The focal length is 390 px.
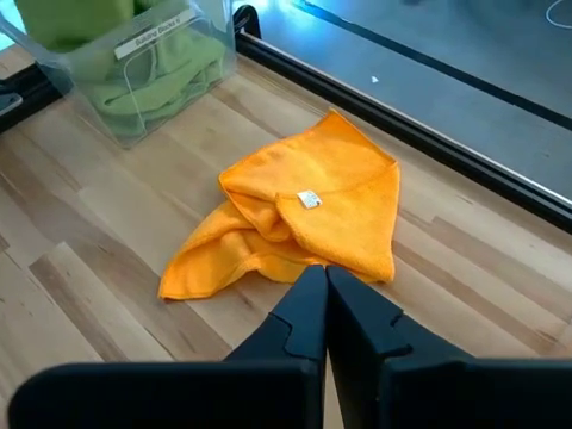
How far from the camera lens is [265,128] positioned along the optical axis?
1.688 feet

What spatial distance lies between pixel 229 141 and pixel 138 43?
0.495ft

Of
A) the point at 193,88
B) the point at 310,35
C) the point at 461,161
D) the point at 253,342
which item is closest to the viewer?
the point at 253,342

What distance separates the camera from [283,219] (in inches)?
15.59

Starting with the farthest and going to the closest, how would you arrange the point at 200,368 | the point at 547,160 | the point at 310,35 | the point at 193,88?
the point at 310,35 → the point at 547,160 → the point at 193,88 → the point at 200,368

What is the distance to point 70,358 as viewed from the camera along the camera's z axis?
1.193 ft

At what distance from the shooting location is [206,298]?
0.39m

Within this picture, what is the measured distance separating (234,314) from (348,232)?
0.453ft

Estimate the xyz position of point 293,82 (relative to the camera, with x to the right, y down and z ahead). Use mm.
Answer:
(12, -191, 561)

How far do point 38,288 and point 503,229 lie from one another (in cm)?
49.8

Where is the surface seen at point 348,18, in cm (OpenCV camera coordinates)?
(35.4, -110.9, 217.3)

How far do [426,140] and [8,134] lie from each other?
55.7 cm

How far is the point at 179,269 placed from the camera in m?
0.40

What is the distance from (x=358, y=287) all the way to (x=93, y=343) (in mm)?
361

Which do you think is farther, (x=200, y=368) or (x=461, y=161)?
(x=461, y=161)

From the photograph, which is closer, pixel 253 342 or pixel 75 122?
pixel 253 342

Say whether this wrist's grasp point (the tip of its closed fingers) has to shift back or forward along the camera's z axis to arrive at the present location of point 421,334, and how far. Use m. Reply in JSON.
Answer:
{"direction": "back", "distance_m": 0.042}

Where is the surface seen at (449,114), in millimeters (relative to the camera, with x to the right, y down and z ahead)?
(737, -447, 1721)

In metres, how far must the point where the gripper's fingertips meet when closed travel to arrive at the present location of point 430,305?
0.30

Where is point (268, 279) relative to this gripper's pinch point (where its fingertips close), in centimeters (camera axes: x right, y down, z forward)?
(-3.0, 4.8, 28.7)

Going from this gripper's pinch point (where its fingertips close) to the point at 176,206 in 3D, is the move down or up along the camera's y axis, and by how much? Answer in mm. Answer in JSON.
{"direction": "up", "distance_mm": 28}

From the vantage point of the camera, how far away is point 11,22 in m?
0.45

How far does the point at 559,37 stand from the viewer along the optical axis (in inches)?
78.09

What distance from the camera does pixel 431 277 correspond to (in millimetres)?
389

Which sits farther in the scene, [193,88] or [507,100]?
[507,100]

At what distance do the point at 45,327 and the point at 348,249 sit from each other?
30.6 centimetres

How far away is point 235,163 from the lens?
48.3 centimetres
